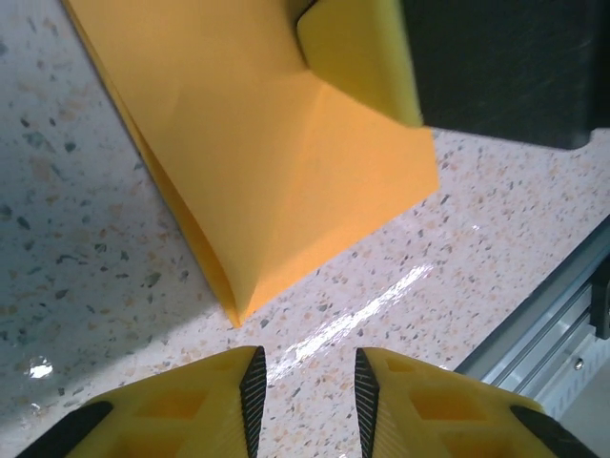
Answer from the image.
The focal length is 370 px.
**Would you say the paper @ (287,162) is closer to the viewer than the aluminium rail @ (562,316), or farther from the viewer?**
Closer

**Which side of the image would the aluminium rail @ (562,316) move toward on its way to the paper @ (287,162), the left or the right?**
Left

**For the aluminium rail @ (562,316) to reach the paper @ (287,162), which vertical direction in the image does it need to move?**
Up

